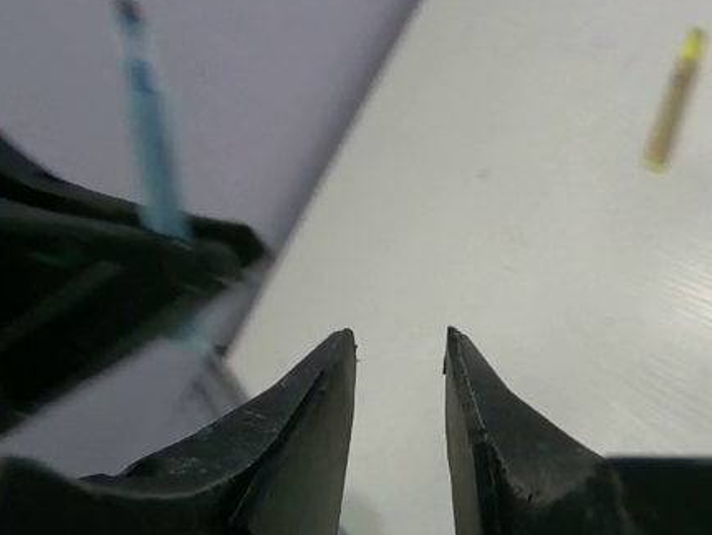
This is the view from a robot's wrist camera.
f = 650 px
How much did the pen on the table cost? Can't tell from the photo.
depth check: the surface at (361, 108) vs the surface at (529, 292), which is farther
Answer in JSON. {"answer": "surface at (361, 108)"}
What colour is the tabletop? The tabletop is white.
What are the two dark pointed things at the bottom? Gripper fingers.
